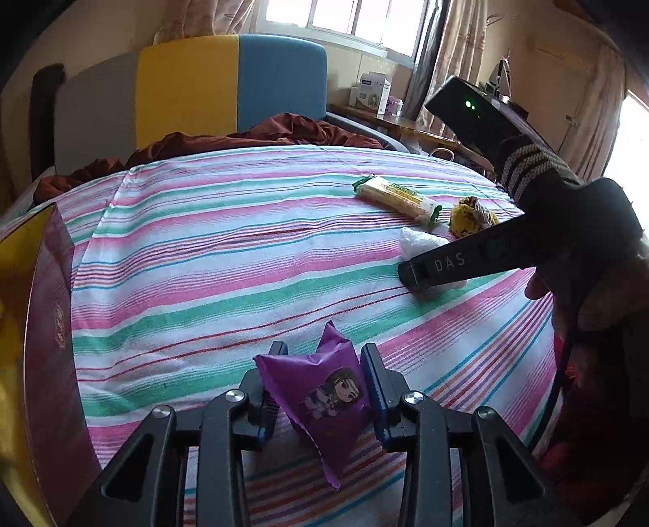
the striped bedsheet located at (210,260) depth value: 6.7 inches.
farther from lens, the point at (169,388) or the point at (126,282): The point at (126,282).
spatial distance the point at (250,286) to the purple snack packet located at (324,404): 4.0 inches.
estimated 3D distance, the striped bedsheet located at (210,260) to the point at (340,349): 4.9 inches.
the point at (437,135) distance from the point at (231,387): 54.2 inches.
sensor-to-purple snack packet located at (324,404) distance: 3.3 inches.
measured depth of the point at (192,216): 8.2 inches.
